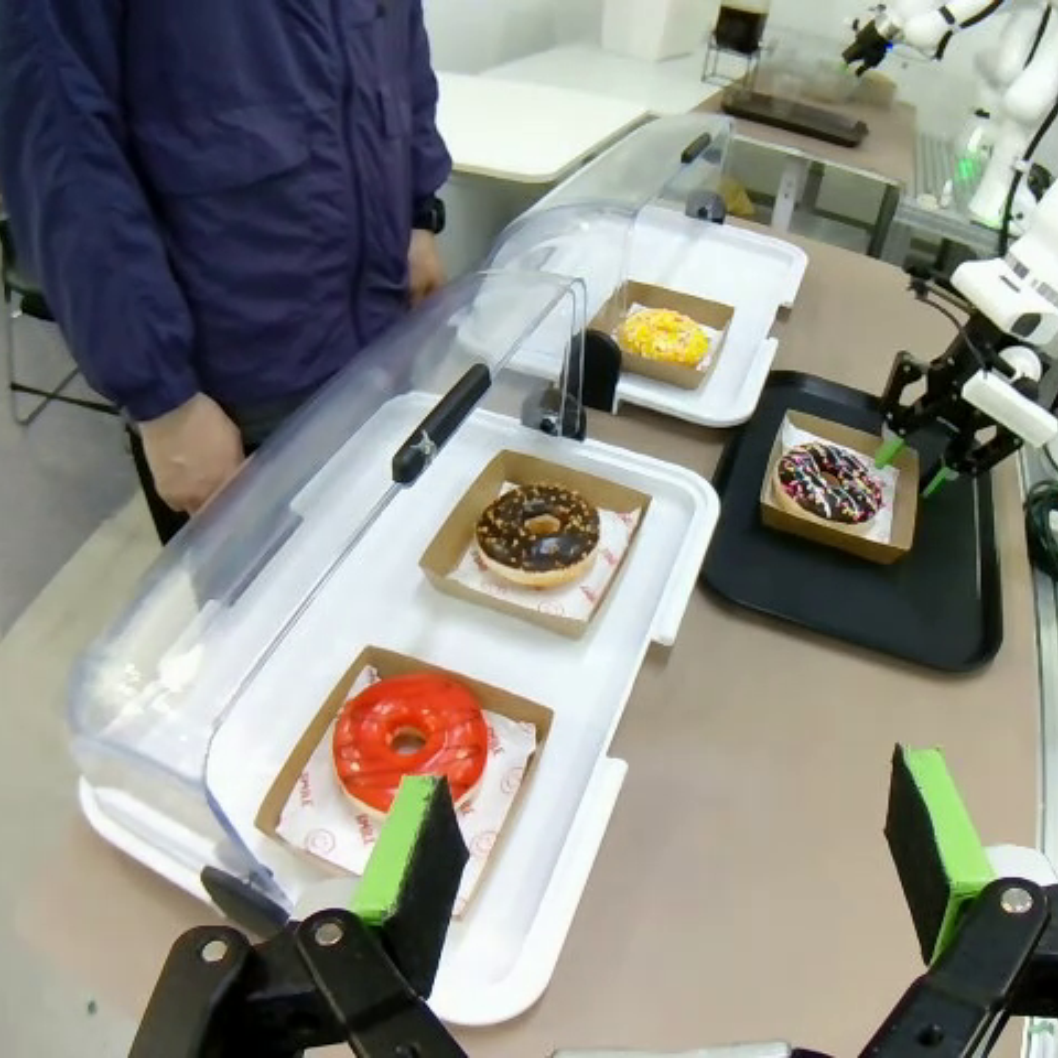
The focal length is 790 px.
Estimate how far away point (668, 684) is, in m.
0.546
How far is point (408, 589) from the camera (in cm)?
55.8
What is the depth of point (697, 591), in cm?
60.7
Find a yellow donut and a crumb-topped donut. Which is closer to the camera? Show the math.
Yellow donut: pixel (664, 336), depth ~ 78.2 cm
Crumb-topped donut: pixel (821, 479), depth ~ 68.0 cm
Compare the depths: 68.0 < 78.2
Answer: crumb-topped donut
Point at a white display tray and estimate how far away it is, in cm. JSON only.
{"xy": [375, 600], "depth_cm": 54.5}
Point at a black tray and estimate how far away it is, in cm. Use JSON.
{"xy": [924, 607], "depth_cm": 62.9}
